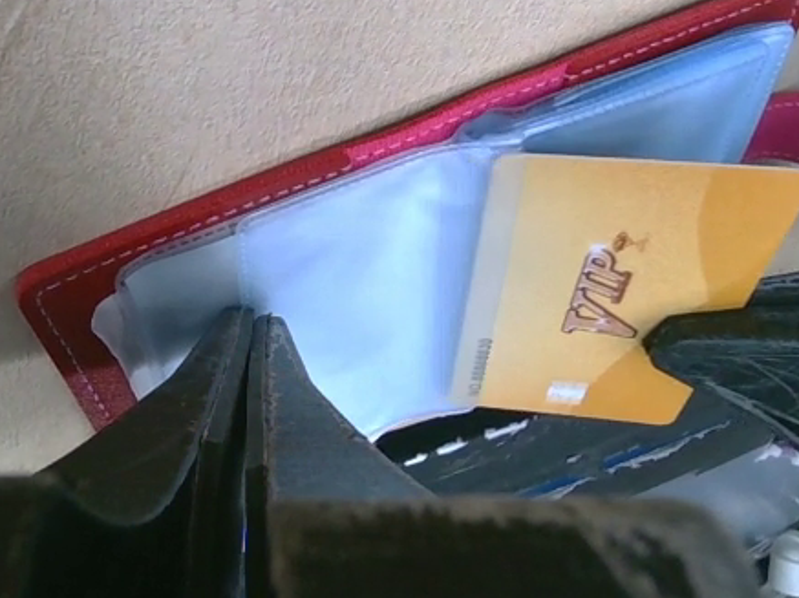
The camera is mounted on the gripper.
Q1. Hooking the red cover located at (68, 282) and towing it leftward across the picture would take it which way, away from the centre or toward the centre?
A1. away from the centre

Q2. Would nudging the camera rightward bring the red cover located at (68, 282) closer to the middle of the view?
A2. no

